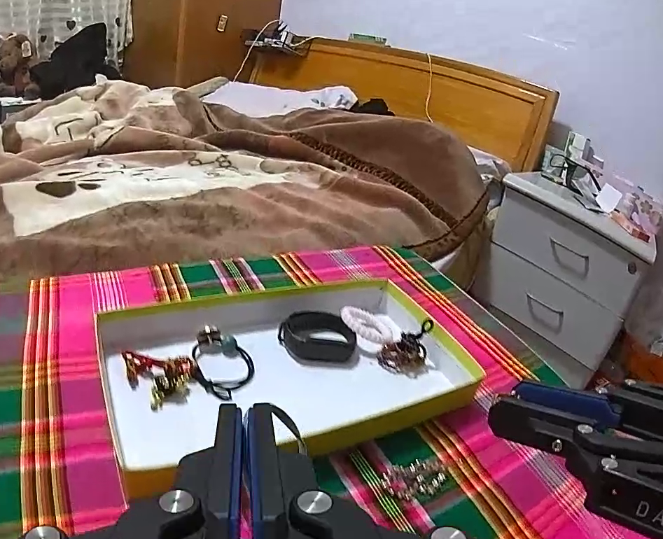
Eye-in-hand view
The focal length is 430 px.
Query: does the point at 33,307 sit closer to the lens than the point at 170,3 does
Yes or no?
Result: Yes.
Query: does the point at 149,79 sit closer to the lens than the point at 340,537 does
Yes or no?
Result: No.
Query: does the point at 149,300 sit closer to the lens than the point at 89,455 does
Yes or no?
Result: No.
